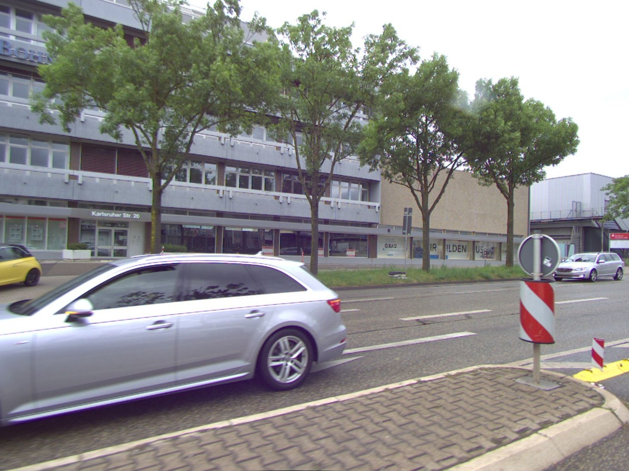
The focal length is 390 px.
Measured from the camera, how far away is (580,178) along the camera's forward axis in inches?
2126

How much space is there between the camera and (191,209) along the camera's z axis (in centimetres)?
2904

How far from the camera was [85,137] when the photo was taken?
82.6ft

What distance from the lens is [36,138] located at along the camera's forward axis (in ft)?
82.7

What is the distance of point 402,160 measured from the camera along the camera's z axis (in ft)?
70.8

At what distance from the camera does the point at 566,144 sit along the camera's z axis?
2332cm

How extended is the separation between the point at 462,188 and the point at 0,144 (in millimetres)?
43397

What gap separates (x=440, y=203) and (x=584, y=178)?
25028mm

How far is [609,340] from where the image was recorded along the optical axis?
6546mm

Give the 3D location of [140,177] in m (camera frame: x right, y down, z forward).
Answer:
(-11.86, -3.78, 25.87)

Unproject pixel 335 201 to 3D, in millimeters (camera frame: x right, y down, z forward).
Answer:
(1922, -2999, 35891)

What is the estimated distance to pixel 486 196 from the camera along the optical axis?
47074mm

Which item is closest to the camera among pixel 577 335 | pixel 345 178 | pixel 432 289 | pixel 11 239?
pixel 577 335

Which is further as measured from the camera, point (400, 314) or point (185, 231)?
point (185, 231)

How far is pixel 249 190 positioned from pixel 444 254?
2490cm

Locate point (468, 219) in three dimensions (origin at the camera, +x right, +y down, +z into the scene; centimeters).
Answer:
(1759, -169, 4528)

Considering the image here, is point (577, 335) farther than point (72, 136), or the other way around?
point (72, 136)

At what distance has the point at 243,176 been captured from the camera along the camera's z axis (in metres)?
37.1

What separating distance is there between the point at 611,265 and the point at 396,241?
66.3 ft

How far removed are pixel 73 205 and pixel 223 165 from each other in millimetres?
11058

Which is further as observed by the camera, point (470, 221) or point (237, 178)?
point (470, 221)

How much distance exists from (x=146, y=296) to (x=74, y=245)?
860 inches

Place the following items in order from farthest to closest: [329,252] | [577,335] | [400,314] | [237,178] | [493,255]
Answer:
[493,255]
[329,252]
[237,178]
[400,314]
[577,335]
